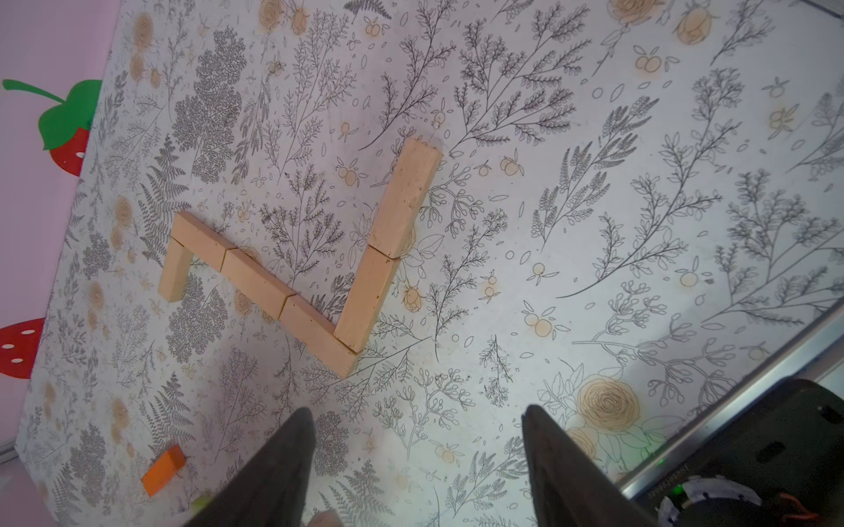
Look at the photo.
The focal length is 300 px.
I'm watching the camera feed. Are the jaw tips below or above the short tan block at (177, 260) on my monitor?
below

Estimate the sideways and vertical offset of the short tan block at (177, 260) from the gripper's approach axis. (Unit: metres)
left: 0.290 m / down: 0.072 m

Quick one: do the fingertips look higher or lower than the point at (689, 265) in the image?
lower

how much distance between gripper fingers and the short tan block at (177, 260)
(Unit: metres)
0.390 m

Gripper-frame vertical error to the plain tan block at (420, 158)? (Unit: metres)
up: 0.049 m

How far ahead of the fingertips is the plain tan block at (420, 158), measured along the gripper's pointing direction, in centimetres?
18.1 cm

